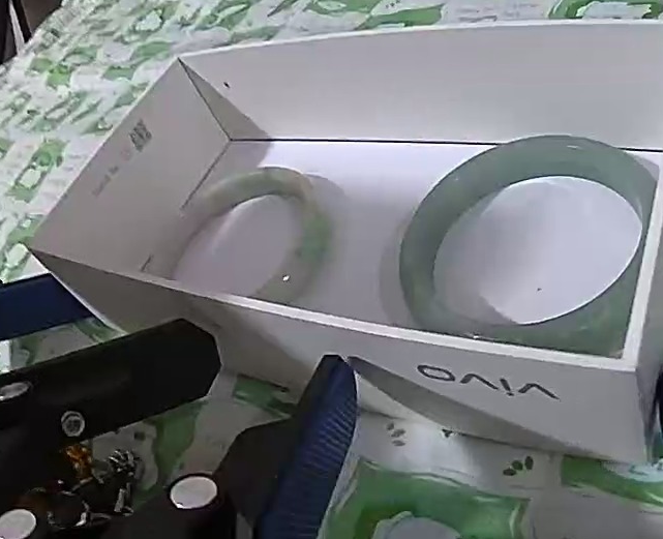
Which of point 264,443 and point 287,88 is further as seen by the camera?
point 287,88

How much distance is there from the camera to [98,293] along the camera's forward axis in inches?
7.32

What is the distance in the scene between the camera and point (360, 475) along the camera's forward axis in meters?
0.144

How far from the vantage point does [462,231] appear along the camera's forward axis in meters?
0.173

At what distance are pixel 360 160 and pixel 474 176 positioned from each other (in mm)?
51

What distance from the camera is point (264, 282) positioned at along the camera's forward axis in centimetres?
19.9

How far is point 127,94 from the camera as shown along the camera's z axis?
1.122 feet

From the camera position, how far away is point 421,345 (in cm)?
10.8

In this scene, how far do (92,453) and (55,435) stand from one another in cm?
7.6

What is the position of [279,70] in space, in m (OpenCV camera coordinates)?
(-0.020, -0.066, 0.210)

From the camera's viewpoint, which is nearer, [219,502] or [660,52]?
[219,502]

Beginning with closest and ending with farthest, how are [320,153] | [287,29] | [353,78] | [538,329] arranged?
[538,329]
[353,78]
[320,153]
[287,29]

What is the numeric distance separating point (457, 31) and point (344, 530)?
0.424 feet

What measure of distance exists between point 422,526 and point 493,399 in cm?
3.7

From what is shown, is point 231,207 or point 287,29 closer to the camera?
point 231,207

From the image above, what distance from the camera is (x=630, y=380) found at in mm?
89

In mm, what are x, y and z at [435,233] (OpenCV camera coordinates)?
(29, -10, 174)

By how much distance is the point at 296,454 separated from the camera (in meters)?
0.094

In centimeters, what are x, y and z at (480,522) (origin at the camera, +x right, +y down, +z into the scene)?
(2.9, 5.4, 12.4)

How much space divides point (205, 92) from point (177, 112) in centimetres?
1.4

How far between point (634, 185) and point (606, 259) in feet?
0.070

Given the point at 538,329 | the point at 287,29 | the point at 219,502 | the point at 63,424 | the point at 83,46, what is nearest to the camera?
the point at 219,502

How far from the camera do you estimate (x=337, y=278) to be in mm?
186
